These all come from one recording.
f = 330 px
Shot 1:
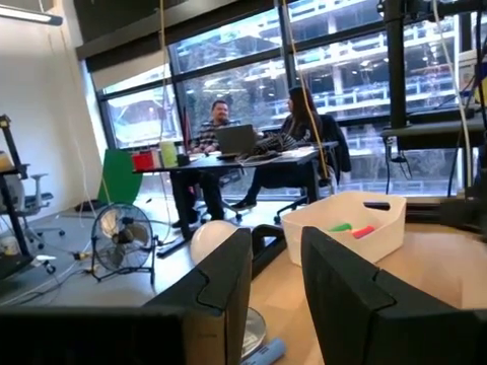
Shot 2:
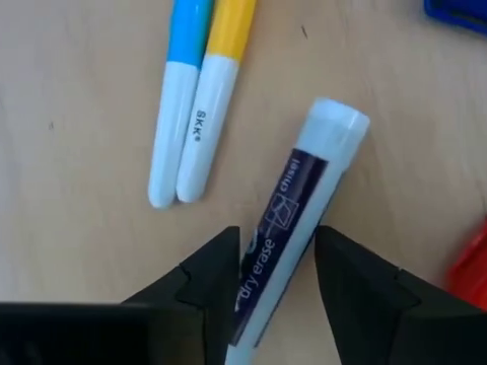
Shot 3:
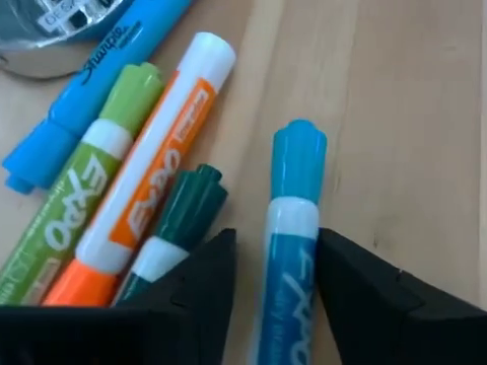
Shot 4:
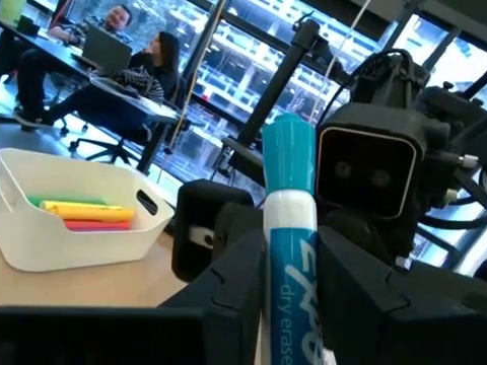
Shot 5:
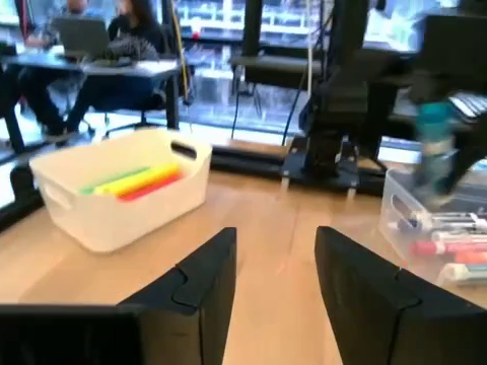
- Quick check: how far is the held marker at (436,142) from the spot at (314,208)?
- About 0.24 meters apart.
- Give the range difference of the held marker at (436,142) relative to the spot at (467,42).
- It's 0.05 meters deeper.
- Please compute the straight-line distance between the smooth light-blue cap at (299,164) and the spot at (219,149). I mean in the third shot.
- 0.03 meters
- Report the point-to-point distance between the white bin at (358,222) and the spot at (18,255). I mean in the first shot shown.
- Somewhere around 3.30 meters.
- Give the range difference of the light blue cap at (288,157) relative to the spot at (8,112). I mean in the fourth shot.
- About -2.28 meters.
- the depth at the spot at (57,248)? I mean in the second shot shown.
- Its depth is about 0.13 meters.
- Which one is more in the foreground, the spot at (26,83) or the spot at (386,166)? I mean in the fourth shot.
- Should be the spot at (386,166).
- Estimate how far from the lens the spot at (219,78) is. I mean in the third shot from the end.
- Maybe 0.10 meters.
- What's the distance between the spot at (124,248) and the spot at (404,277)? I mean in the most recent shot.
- The distance is about 0.36 meters.
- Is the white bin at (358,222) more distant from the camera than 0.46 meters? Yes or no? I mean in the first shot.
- Yes.
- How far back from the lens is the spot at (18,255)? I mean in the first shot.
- About 2.96 meters from the camera.
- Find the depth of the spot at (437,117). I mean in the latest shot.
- Roughly 0.25 meters from the viewpoint.
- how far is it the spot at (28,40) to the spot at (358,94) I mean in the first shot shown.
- That's roughly 4.10 meters.
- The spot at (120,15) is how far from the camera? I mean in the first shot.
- About 4.20 meters.
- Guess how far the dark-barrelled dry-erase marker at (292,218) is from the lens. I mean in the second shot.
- It's roughly 0.10 meters from the lens.
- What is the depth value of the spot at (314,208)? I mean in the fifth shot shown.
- The depth is 0.49 meters.
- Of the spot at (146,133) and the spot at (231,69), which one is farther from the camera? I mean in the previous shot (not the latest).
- It would be the spot at (231,69).
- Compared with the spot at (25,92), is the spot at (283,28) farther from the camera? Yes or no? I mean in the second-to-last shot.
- Yes.
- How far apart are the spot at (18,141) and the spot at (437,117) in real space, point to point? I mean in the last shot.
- Estimated: 2.76 meters.
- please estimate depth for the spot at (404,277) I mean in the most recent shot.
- That's 0.07 meters.
